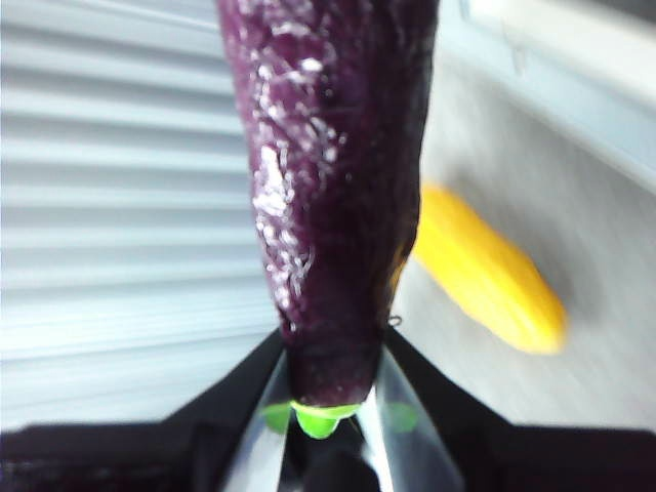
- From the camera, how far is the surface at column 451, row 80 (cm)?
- around 31.2cm
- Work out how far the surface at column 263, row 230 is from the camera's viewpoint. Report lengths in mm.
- around 90mm
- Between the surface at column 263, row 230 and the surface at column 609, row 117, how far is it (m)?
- around 0.200m
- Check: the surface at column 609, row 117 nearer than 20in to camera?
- yes
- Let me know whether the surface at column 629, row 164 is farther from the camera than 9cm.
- yes
